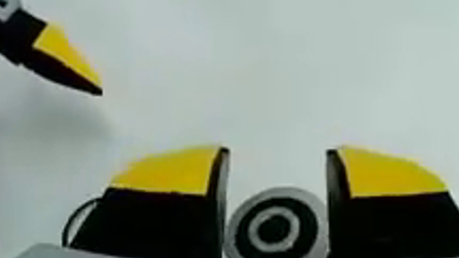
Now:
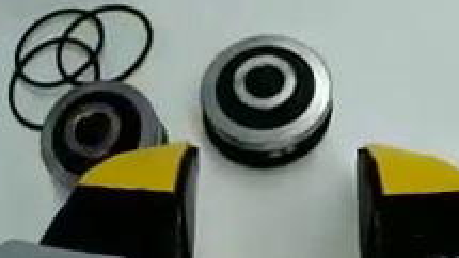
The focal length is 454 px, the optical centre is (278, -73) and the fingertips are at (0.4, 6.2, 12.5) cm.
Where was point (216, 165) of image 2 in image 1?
out of view
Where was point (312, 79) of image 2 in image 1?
[315, 221]
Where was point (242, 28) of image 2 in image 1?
[252, 176]
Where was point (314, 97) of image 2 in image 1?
[317, 236]
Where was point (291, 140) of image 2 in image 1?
out of view
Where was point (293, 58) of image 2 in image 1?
[296, 205]
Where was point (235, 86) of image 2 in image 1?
[251, 237]
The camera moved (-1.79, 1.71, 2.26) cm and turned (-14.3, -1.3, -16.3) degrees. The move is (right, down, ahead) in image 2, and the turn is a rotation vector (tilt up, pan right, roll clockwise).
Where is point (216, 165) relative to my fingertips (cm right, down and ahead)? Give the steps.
In image 1: out of view, so can't triangulate
Estimated depth ≈ 13.2 cm
Right of the camera ≈ -2.0 cm
Down from the camera ≈ 7.7 cm
From the fingertips = (right, down, depth) − fingertips = (-2.0, 7.7, 13.2) − (0.4, 6.2, 12.5) = (-2.4, 1.5, 0.7) cm
If I closed now, would that point be between the fingertips? maybe
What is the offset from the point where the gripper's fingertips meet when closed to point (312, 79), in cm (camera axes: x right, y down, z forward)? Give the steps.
In image 1: (315, 221)
Lens distortion: too large to triangulate
Estimated depth ≈ 13.6 cm
Right of the camera ≈ 1.1 cm
Down from the camera ≈ 4.8 cm
From the fingertips = (right, down, depth) − fingertips = (1.1, 4.8, 13.6) − (0.4, 6.2, 12.5) = (0.7, -1.4, 1.1) cm
If I closed now, would that point be between the fingertips? maybe
